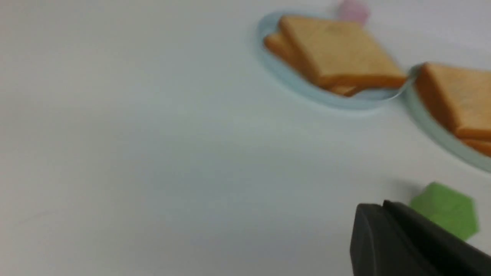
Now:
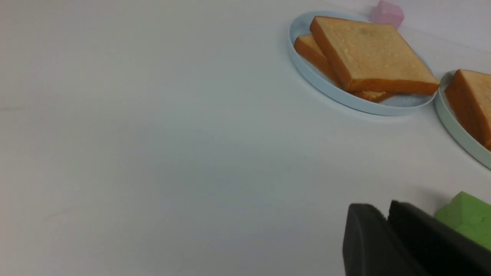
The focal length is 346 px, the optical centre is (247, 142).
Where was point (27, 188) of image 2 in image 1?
out of view
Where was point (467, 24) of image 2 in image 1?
[431, 17]
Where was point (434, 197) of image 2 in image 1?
[408, 188]
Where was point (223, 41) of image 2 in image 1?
[192, 43]
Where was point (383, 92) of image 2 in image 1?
[353, 87]
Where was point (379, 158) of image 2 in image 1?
[353, 152]
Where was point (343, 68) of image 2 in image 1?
[313, 65]
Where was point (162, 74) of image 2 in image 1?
[129, 79]
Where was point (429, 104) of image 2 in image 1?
[398, 97]
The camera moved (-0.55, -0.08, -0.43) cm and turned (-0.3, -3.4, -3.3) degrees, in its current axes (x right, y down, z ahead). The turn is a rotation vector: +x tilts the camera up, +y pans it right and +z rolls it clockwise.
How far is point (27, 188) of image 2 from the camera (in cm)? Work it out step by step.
In image 1: out of view, so can't triangulate
Estimated depth ~ 22.0 cm
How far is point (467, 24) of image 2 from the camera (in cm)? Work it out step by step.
In image 1: (431, 17)
Lens distortion: small
With the camera's turn undone = (431, 17) rotated by (0.3, 3.4, 3.3) degrees = (466, 22)
Shift in y = 22 - 24 = -2 px, too small to triangulate
Estimated depth ~ 54.3 cm
